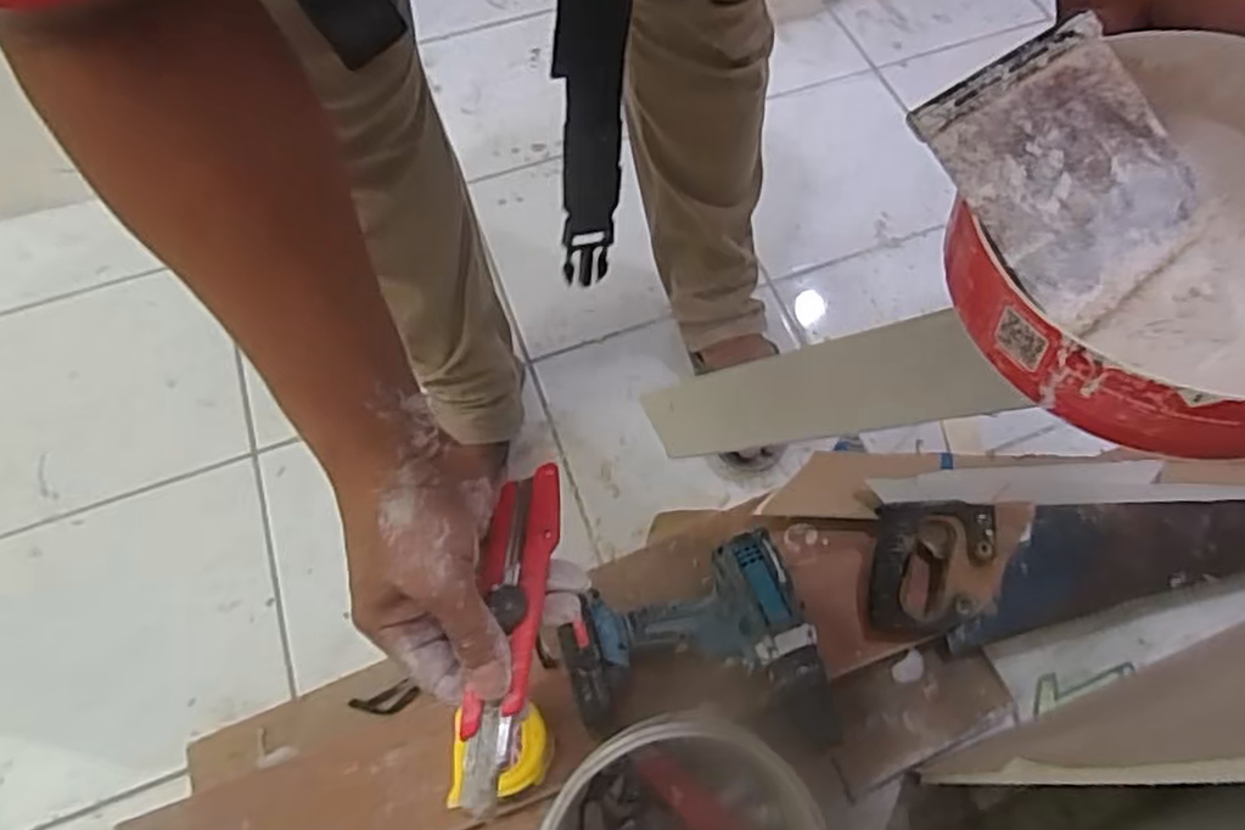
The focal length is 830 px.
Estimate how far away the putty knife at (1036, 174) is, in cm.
32.3
